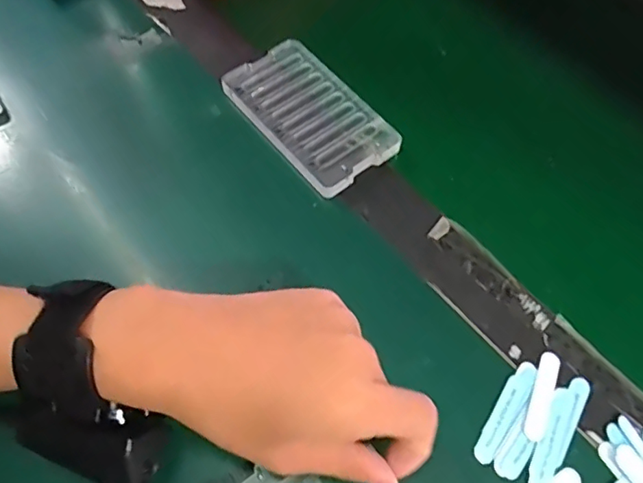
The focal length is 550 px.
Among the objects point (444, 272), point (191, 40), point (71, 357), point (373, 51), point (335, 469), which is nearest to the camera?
point (71, 357)

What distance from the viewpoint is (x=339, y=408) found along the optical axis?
22.3 centimetres

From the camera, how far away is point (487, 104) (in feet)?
2.050

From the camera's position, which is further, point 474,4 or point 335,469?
point 474,4

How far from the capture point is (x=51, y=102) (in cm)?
40.4

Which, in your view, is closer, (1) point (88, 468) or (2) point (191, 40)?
(1) point (88, 468)

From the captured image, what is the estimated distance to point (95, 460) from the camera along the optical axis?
25.4 centimetres

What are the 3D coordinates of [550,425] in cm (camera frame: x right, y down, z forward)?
(12.3, 9.8, 29.3)

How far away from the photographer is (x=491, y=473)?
0.286m

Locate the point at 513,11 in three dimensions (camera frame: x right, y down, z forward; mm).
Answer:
(203, -243, 577)

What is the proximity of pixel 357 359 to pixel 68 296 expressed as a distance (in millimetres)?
132

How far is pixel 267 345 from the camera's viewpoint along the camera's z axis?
0.239 meters

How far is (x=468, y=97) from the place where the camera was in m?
0.615

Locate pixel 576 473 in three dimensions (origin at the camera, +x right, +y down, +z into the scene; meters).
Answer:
(0.133, 0.121, 0.285)

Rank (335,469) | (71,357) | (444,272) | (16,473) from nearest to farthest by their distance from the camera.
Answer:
(71,357) → (335,469) → (16,473) → (444,272)

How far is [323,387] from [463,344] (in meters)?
0.122

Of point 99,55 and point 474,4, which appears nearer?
point 99,55

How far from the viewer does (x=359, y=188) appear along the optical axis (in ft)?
1.200

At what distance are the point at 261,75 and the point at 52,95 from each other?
0.517 feet

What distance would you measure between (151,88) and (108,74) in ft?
0.116

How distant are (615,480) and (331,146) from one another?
0.252 metres

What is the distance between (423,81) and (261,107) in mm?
268

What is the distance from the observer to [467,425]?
0.296 metres
